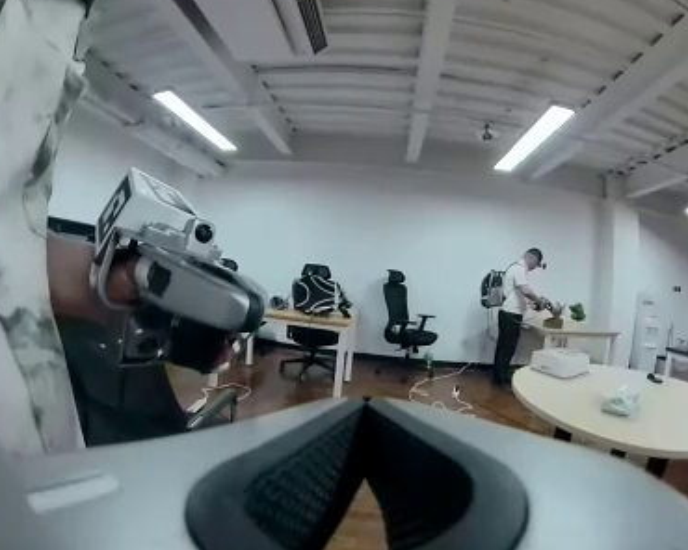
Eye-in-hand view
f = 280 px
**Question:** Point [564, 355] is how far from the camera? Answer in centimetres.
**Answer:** 106.8 centimetres

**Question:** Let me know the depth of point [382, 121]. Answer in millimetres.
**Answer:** 3061 millimetres

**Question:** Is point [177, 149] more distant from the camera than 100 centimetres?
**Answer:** Yes

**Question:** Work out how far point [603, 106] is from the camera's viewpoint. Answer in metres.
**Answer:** 1.618 metres

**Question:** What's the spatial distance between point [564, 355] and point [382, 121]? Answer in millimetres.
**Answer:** 3049 millimetres

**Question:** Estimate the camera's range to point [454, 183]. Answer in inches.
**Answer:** 135.4 inches

